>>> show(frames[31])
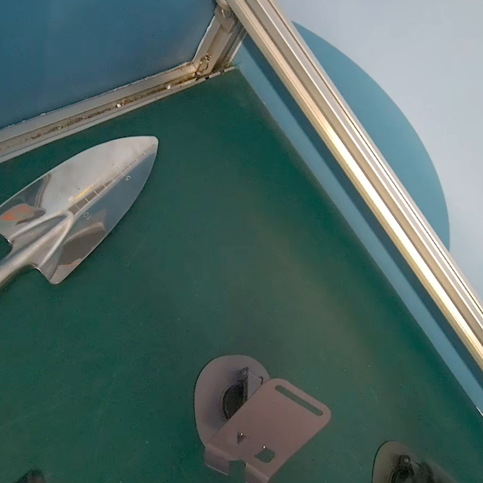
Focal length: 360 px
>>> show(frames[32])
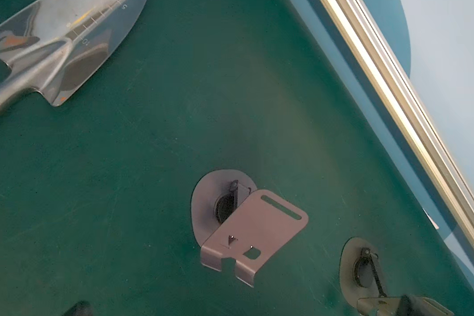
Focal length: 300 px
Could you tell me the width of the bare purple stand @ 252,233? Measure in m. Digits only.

0.093

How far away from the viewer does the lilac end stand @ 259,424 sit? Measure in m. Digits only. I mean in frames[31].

0.257

